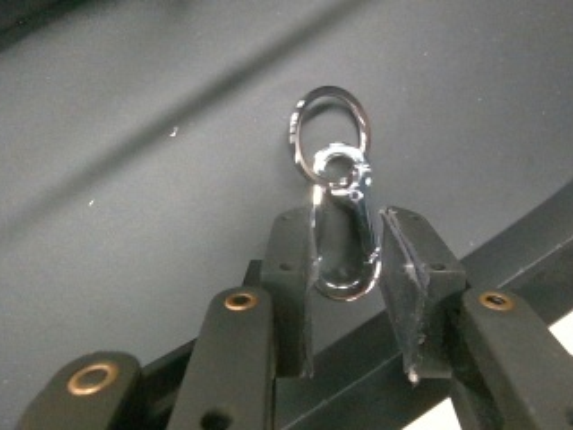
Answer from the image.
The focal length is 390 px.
Question: If I'm looking through this camera, how far away is the spot at pixel <106, 33>? Report lengths in centimeters. Format: JSON
Answer: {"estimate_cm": 11.9}

Question: Tell me how far into the scene the spot at pixel <371, 266> sits, measured from the camera. Report lengths in centimeters. Format: JSON
Answer: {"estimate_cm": 10.9}

Question: Which one's further back, the spot at pixel <47, 226> or the spot at pixel <450, 303>? Format: JSON
Answer: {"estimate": "spot at pixel <47, 226>"}

Question: What depth would a depth sensor at the camera report for the spot at pixel <428, 285>? Report lengths in centimeters. Format: JSON
Answer: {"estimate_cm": 7.5}

Question: Let me know whether the spot at pixel <33, 108> is farther from the camera than 6 cm. Format: JSON
Answer: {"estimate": true}

Question: Estimate the camera's range to the spot at pixel <169, 40>. Report lengths in centimeters. Format: JSON
Answer: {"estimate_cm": 12.0}

Question: Distance between the spot at pixel <428, 285> and the spot at pixel <169, 40> please
Report lengths in centimeters. Format: JSON
Answer: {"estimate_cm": 10.3}

